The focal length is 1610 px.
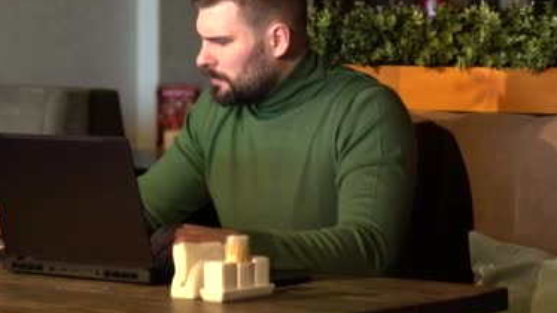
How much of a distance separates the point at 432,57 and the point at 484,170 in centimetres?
45

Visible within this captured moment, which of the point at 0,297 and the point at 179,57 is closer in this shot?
the point at 0,297

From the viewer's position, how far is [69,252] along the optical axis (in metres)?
2.56

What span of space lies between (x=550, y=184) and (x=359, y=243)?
65 centimetres

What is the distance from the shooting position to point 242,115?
3.21 m

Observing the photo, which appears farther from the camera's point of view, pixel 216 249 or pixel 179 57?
pixel 179 57

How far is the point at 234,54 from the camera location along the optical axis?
10.3 ft

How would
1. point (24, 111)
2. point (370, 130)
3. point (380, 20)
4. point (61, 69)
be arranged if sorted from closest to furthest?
point (370, 130) < point (380, 20) < point (24, 111) < point (61, 69)

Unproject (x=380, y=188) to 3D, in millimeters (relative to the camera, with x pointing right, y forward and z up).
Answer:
(182, 2876, -57)

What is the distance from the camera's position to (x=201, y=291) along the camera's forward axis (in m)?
2.29

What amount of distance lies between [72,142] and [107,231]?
15 cm

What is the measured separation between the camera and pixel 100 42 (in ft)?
19.9

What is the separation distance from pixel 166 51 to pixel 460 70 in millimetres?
2688

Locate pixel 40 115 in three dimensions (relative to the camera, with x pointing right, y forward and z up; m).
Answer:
(-0.67, 4.50, 0.12)

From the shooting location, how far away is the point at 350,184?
9.54 feet

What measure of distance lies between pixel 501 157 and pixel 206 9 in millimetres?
692

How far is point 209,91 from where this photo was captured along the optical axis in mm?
3293

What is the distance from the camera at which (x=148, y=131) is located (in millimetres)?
6195

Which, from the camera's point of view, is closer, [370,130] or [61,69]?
[370,130]

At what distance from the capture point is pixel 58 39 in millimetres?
5909

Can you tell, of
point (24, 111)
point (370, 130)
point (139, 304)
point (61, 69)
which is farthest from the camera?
point (61, 69)

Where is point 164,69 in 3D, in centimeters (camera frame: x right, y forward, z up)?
(-44, 619, 34)

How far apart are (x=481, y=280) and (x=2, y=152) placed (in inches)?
41.5
